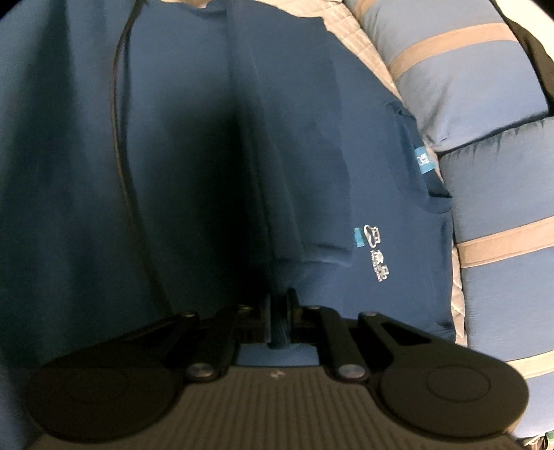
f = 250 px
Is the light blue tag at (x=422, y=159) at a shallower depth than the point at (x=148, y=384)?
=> Nope
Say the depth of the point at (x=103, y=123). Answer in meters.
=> It's about 0.119 meters away.
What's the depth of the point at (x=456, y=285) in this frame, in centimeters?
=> It's about 34.2 centimeters away.
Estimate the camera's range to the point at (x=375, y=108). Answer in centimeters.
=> Looks like 27.8 centimeters.
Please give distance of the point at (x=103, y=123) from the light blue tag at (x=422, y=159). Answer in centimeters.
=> approx 37.5 centimeters
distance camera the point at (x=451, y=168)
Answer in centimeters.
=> It's 38.4 centimeters away.
